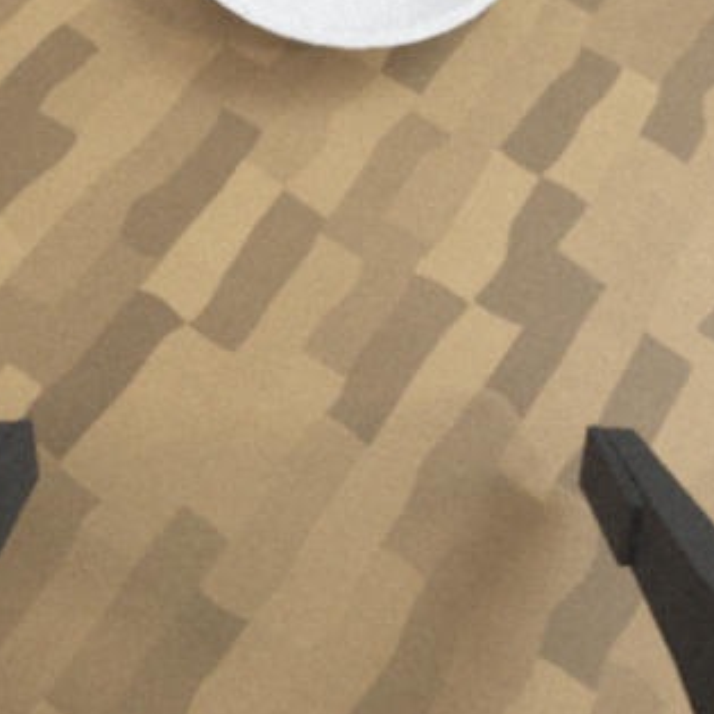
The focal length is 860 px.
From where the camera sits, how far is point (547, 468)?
156 mm

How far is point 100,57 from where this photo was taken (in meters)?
0.175

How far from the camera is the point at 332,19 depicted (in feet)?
0.587

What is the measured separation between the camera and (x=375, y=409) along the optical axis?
0.513 feet

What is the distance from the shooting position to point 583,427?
160mm

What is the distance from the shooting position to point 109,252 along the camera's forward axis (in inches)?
6.32

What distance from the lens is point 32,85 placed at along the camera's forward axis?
0.171 meters
